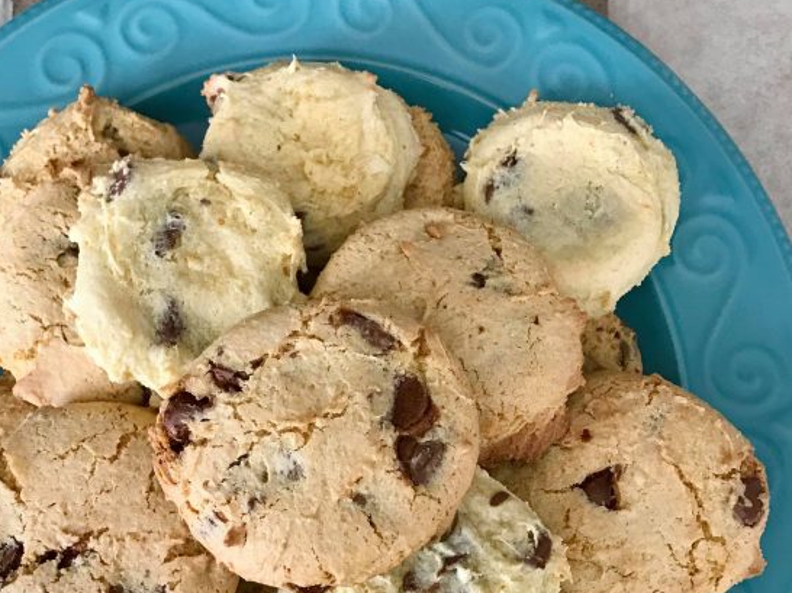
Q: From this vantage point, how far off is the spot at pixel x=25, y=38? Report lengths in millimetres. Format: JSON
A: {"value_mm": 449}
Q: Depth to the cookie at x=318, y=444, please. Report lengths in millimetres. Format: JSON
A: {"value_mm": 362}
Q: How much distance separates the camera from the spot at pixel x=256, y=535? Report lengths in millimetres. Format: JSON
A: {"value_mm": 362}
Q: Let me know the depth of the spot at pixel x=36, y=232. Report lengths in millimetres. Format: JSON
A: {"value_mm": 407}
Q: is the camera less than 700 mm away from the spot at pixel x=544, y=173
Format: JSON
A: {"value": true}
